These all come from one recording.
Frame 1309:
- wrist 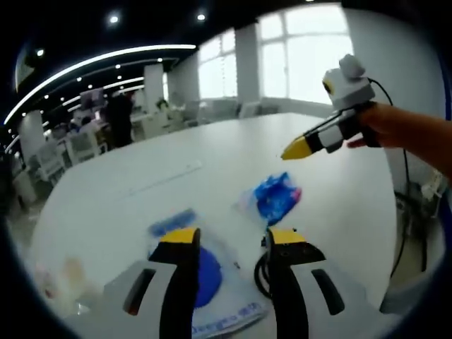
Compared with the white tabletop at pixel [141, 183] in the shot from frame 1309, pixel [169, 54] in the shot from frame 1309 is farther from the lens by 3.36 m.
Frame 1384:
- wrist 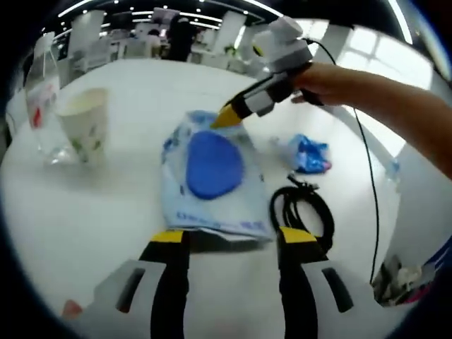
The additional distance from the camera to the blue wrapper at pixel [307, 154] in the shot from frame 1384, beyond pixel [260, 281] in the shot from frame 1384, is 0.18 m.
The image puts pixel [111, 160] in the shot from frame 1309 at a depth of 0.58 m.
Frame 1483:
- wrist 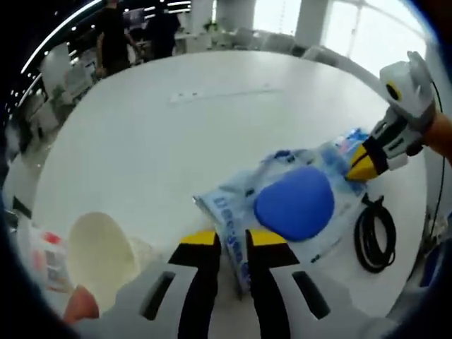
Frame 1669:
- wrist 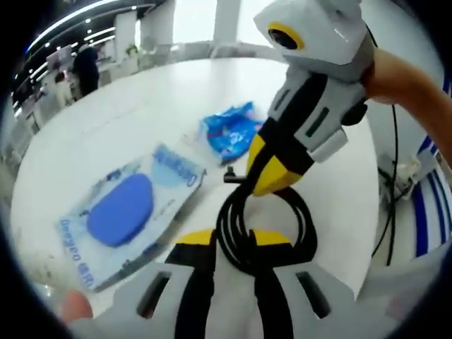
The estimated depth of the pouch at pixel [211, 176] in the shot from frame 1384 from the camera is 0.17 m.
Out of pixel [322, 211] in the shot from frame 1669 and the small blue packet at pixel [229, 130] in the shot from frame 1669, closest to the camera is pixel [322, 211] in the shot from frame 1669.
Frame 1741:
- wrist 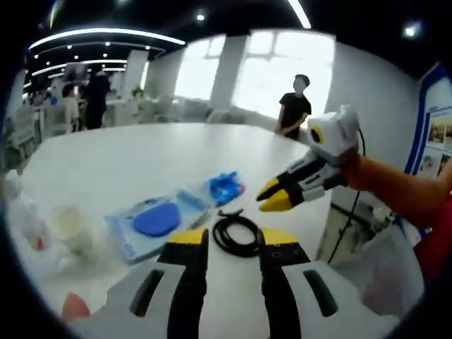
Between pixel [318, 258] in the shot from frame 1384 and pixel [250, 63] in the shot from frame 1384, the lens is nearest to pixel [318, 258] in the shot from frame 1384.
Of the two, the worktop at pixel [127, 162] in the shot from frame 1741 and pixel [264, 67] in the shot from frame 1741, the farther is pixel [264, 67] in the shot from frame 1741.
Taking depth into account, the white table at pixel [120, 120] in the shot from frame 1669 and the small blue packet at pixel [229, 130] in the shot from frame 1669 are 0.27 m apart.
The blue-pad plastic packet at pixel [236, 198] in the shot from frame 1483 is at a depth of 0.15 m.
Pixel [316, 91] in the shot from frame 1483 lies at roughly 0.39 m from the camera.
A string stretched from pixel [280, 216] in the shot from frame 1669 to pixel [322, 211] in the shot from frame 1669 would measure 0.07 m.
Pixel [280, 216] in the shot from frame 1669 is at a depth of 0.16 m.
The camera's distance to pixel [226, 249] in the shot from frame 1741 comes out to 0.25 m.
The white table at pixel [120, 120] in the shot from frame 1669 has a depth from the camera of 0.28 m.
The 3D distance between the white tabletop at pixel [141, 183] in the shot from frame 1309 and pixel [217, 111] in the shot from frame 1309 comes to 2.30 m.
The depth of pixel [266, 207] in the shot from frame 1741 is 0.21 m.
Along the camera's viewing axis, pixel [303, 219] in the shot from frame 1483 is 0.14 m out.
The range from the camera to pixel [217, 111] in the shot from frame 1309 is 2.47 m.
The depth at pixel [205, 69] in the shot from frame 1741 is 3.15 m.
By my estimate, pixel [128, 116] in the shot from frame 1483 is 0.25 m from the camera.
